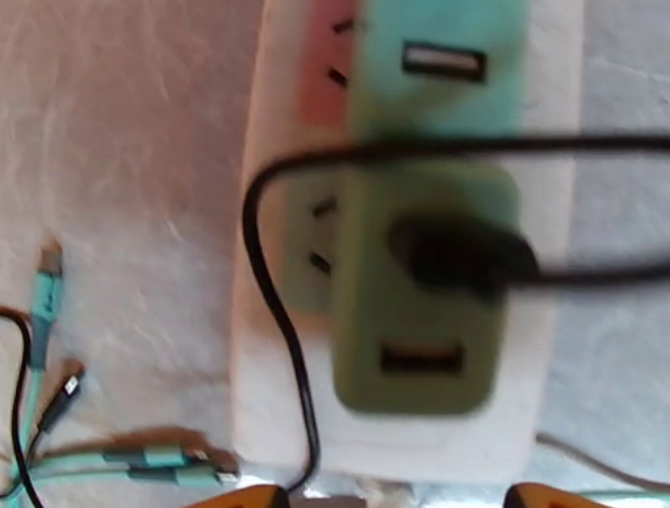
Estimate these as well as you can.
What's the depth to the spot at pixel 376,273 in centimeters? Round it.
Approx. 8 centimeters.
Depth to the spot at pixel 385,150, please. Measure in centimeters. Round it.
Approx. 8 centimeters.
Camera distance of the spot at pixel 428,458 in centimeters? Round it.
Approx. 13 centimeters.
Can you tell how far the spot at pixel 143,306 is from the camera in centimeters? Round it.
Approx. 16 centimeters.
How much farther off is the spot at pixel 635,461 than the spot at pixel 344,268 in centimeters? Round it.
Approx. 8 centimeters.
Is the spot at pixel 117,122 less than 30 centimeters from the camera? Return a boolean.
True
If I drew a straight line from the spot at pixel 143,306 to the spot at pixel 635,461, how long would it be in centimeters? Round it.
Approx. 17 centimeters.
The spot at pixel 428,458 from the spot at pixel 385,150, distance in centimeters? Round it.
Approx. 8 centimeters.
